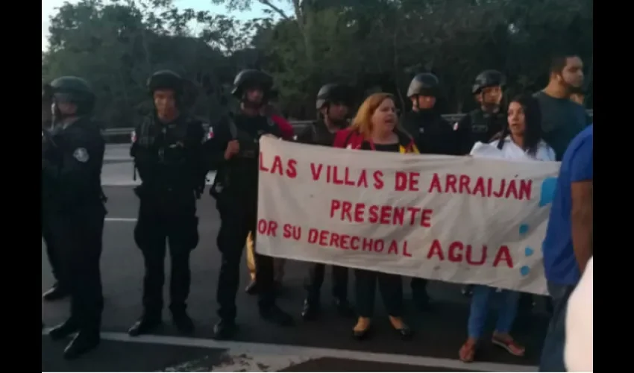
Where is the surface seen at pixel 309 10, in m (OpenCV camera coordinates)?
(-0.04, -0.83, 2.77)

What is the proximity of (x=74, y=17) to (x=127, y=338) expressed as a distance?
1614 millimetres

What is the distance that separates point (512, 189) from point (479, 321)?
656 mm

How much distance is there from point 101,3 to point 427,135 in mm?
1697

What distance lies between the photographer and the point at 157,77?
2.87 meters

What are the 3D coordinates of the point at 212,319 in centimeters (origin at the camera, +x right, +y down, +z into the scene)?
(-52, 66, 295)

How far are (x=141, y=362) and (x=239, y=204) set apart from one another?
0.93 m

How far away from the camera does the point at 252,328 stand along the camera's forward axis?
9.66ft

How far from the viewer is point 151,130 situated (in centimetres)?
290

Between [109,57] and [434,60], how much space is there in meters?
1.58

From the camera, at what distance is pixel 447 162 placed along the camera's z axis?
2814mm

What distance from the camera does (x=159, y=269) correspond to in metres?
2.99

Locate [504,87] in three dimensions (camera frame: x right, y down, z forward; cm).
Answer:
(86, -45, 270)

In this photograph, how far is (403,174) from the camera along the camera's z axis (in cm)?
286

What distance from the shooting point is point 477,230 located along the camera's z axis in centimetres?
288

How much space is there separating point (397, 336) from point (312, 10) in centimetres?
162

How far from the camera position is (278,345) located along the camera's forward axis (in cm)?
293

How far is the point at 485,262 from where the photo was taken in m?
2.90
